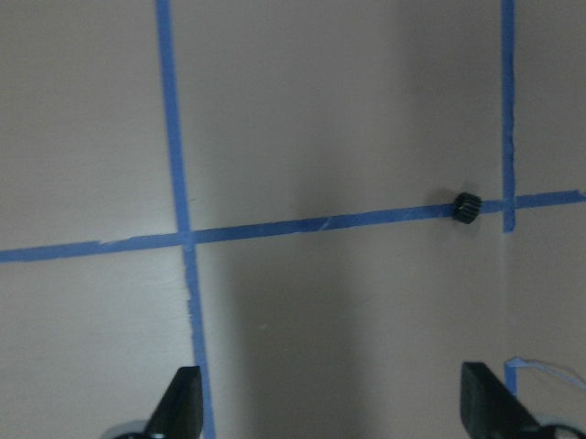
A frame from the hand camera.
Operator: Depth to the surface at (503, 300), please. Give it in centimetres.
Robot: 33.0 cm
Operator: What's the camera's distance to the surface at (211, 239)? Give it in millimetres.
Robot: 316 mm
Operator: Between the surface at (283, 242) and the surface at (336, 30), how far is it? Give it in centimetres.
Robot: 15.7 cm
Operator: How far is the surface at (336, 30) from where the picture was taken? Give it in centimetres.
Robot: 30.1 cm
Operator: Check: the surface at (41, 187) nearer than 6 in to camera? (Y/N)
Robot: N
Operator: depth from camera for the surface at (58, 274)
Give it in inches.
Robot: 12.5 in
